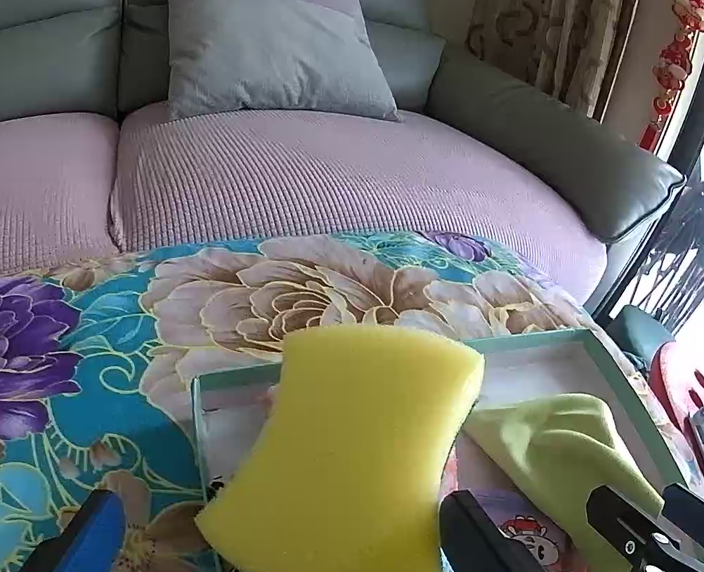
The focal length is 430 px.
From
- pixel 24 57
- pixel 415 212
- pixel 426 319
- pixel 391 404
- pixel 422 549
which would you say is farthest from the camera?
pixel 24 57

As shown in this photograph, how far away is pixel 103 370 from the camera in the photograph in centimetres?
21.6

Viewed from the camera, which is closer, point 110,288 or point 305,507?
point 305,507

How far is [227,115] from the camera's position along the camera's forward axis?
0.623 meters

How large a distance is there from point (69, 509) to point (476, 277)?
35.9cm

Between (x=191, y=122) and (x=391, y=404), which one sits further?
(x=191, y=122)

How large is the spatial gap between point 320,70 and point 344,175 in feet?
0.989

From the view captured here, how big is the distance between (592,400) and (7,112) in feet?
3.043

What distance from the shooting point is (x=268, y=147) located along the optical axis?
1.749 ft

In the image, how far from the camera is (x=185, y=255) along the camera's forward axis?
12.78 inches

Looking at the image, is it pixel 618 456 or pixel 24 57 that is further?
pixel 24 57

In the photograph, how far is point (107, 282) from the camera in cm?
27.6

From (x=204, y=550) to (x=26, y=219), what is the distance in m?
0.366

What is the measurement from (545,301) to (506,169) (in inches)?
16.62

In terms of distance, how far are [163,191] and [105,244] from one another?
3.52 inches

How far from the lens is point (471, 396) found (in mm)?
142

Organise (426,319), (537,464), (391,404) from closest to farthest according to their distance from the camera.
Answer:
(391,404) < (537,464) < (426,319)

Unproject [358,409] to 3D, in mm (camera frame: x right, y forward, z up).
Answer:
(3, 135, -39)

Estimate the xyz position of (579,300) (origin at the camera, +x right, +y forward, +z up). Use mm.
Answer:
(439, 752, -6)

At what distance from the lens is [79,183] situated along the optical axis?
16.76 inches

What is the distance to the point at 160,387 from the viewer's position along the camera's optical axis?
22.0cm

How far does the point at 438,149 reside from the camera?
0.686m

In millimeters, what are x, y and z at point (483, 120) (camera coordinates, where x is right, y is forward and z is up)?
(307, 914, 388)
